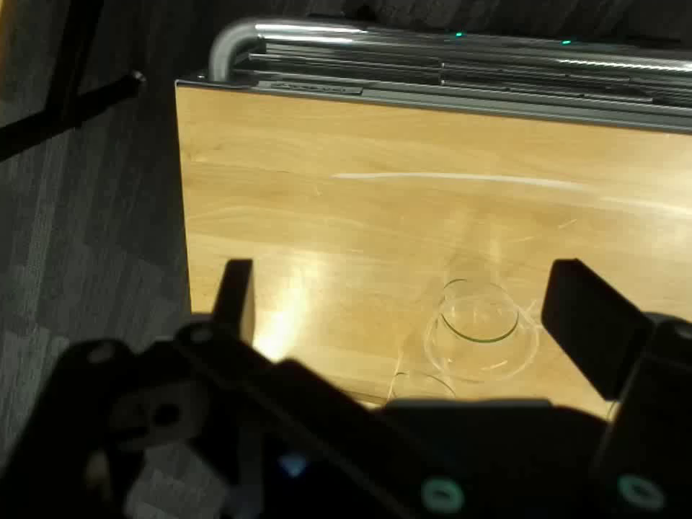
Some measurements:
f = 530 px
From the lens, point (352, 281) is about 23 inches away.
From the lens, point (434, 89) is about 20 inches away.
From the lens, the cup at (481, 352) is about 23 inches away.
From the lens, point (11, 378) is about 83 inches away.
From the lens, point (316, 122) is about 20 inches away.
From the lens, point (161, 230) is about 65 inches away.
